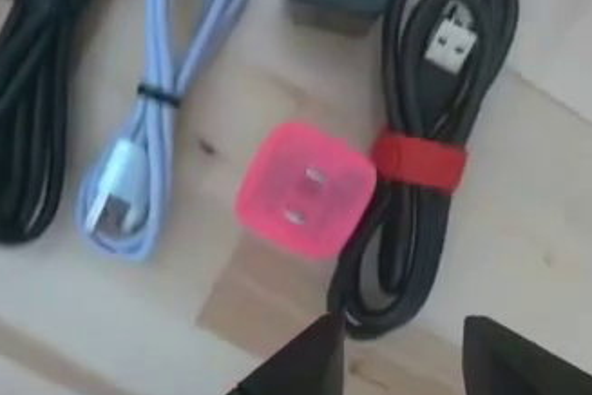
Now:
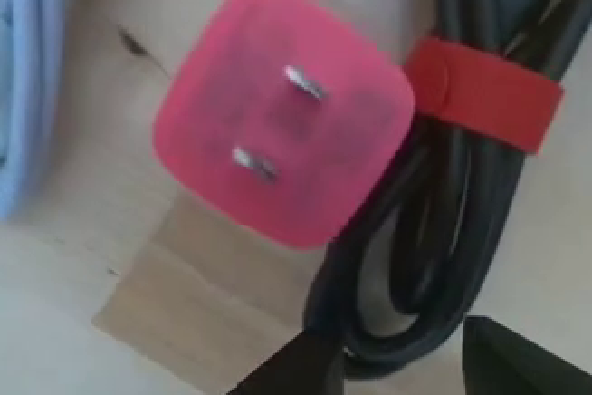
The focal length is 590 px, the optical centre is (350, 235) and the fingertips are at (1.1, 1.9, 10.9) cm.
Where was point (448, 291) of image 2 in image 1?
[413, 278]
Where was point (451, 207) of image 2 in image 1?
[407, 230]
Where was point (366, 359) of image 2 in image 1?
[367, 325]
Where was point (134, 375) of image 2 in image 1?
[220, 354]
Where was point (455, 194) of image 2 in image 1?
[408, 222]
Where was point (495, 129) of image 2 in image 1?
[427, 181]
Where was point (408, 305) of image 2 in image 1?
[389, 289]
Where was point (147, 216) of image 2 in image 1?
[224, 251]
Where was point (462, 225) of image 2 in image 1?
[415, 240]
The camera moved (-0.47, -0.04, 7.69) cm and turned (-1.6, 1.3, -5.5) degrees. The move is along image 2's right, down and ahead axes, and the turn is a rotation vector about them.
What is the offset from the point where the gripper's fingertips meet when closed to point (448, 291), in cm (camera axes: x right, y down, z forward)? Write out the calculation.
Same point in image 1: (413, 278)
Lens distortion: small
Corrected for the turn = (413, 278) rotated by (1.6, -1.3, 5.5) degrees = (396, 267)
Disparity in x = 396 - 448 = -52 px
Pixels from centre = 396 - 350 = 46 px
Depth = (focal length · move right - pixels from centre · move ahead) / disparity = (590 · (-0.47) - 46 · 7.69) / (-52) = (-277.3 - 353.74) / (-52) = -631.04 / (-52) = 12.1 cm
Right of the camera = (x - centre x) · depth / focal length = (448 - 350) · 12.1 / 590 = 2.0 cm
Down from the camera = (y - centre y) · depth / focal length = (291 - 235) · 12.1 / 590 = 1.1 cm
Offset = (right, down, depth) - fingertips = (2.0, 1.1, 12.1) - (1.1, 1.9, 10.9) = (0.9, -0.8, 1.2) cm
Would the fingertips close on that exact spot? maybe
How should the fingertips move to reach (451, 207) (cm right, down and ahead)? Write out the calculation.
Same point in image 1: (407, 230)
Lens distortion: small
Corrected for the turn = (407, 230) rotated by (1.6, -1.3, 5.5) degrees = (395, 218)
Disparity in x = 395 - 451 = -56 px
Pixels from centre = 395 - 350 = 45 px
Depth = (focal length · move right - pixels from centre · move ahead) / disparity = (590 · (-0.47) - 45 · 7.69) / (-56) = (-277.3 - 346.05) / (-56) = -623.35 / (-56) = 11.1 cm
Right of the camera = (x - centre x) · depth / focal length = (451 - 350) · 11.1 / 590 = 1.9 cm
Down from the camera = (y - centre y) · depth / focal length = (207 - 235) · 11.1 / 590 = -0.5 cm
Offset = (right, down, depth) - fingertips = (1.9, -0.5, 11.1) - (1.1, 1.9, 10.9) = (0.8, -2.4, 0.2) cm
Would the fingertips close on that exact spot? no
